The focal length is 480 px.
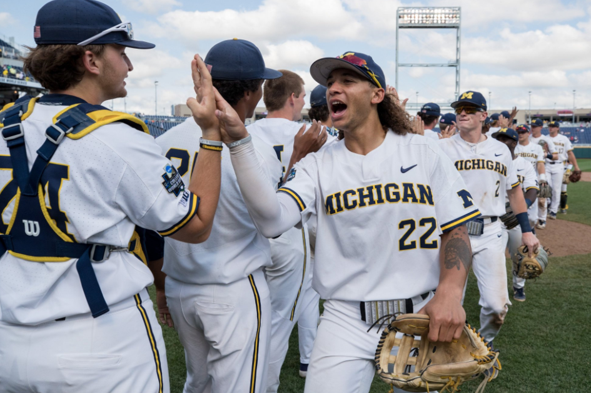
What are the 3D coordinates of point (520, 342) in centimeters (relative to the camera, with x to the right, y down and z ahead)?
(237, 155, 509)

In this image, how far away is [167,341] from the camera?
516 cm

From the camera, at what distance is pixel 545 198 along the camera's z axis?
11.0 meters

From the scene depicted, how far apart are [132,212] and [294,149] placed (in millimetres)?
1339

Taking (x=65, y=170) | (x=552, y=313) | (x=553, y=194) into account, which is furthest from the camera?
(x=553, y=194)

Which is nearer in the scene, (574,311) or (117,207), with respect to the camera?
(117,207)

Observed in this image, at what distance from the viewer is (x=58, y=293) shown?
1.75 meters

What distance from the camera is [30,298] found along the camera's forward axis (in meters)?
1.73

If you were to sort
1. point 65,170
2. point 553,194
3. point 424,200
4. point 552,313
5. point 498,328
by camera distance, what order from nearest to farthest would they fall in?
point 65,170
point 424,200
point 498,328
point 552,313
point 553,194

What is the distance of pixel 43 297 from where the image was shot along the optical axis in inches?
68.5

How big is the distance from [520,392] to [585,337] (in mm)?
1652

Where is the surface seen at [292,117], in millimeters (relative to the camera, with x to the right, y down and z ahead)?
(-25, -778, 4746)

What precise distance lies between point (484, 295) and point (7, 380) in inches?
163

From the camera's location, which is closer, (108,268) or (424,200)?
(108,268)

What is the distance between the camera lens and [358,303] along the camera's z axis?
2.61 meters

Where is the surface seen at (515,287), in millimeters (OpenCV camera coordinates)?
(2956, 1218, 6460)

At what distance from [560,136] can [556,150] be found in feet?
2.02

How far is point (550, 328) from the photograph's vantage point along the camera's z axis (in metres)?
5.45

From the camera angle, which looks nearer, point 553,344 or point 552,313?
point 553,344

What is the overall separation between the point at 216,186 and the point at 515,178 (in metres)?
4.33

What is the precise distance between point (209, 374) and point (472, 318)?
4.05m

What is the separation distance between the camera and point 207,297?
2596mm

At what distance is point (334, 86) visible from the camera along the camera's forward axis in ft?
9.18
